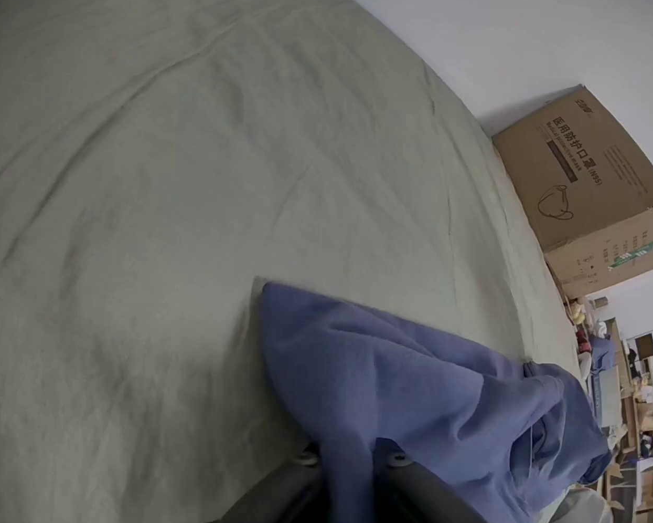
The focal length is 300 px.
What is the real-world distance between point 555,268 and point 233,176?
104.3cm

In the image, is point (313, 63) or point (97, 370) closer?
point (97, 370)

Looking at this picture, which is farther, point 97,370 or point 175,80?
point 175,80

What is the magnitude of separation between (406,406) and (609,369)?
3.918 ft

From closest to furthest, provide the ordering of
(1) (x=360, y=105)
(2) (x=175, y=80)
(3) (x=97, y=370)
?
(3) (x=97, y=370)
(2) (x=175, y=80)
(1) (x=360, y=105)

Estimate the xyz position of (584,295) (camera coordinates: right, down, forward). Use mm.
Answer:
(1163, 105, 1005)

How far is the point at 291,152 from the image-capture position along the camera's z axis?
0.163 m

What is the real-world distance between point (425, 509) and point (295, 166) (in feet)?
0.523

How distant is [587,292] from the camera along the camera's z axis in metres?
0.934

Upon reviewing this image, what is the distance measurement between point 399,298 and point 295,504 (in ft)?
0.425

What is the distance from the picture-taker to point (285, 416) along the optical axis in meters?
0.097

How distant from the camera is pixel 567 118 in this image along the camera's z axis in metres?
0.792

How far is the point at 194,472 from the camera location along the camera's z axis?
0.226 ft

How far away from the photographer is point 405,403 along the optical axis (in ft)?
0.377

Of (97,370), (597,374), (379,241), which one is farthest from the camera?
(597,374)

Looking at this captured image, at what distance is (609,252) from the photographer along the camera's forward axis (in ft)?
2.248

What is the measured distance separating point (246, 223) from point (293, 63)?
0.175 meters

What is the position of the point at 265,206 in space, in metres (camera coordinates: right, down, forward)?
(-0.028, -0.026, 0.134)

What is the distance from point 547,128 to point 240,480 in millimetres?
1295

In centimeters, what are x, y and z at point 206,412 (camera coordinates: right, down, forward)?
(-3.9, 4.6, 8.1)

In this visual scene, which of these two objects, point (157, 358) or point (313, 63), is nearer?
point (157, 358)

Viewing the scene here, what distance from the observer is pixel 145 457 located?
6.3 centimetres

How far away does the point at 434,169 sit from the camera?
1.012 feet
